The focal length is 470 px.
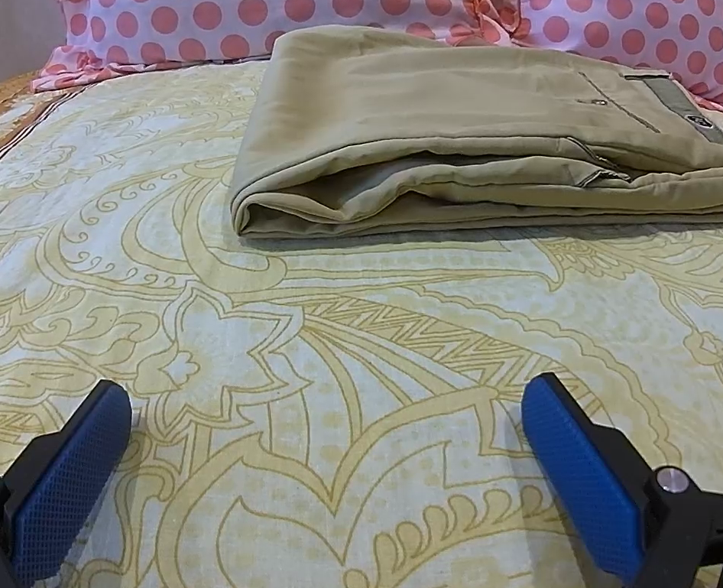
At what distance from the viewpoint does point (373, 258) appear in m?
0.170

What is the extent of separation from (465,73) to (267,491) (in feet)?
0.929

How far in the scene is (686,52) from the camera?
0.373 metres

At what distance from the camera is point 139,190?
0.208 meters

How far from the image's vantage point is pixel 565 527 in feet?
0.311

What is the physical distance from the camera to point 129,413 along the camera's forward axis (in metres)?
0.110

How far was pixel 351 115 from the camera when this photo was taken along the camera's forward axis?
23.2 cm

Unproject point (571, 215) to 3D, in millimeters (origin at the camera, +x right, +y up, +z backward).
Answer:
(90, 32, -185)

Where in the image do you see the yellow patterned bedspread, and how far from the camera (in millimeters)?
(252,364), 133 millimeters

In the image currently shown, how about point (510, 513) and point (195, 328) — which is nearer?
point (510, 513)

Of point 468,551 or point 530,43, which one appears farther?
point 530,43

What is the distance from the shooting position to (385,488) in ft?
0.344

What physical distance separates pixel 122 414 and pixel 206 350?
3.6 cm

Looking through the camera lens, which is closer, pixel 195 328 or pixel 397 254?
pixel 195 328

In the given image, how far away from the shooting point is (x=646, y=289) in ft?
0.522

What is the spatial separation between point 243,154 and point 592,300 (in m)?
0.152

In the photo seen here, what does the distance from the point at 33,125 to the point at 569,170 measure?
1.243 feet

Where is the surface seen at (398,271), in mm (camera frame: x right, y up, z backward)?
(13, 8, -165)
